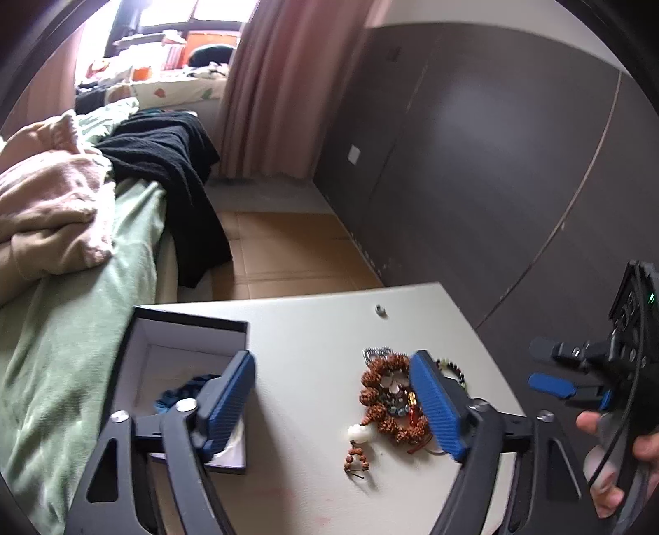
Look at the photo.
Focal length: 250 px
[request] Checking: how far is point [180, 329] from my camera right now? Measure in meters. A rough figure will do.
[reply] Looks like 0.18 m.
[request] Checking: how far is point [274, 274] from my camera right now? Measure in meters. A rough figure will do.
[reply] Looks like 0.95 m.
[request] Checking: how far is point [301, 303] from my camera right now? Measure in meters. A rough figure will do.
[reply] Looks like 0.30 m.
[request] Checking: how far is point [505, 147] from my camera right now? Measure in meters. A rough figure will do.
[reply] Looks like 0.52 m.
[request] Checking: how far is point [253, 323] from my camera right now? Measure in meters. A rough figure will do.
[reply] Looks like 0.26 m.
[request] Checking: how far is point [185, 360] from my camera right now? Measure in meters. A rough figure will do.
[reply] Looks like 0.20 m.
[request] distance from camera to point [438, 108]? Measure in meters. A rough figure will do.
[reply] Looks like 0.70 m.
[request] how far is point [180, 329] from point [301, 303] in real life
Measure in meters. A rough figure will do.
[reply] Approximately 0.15 m.
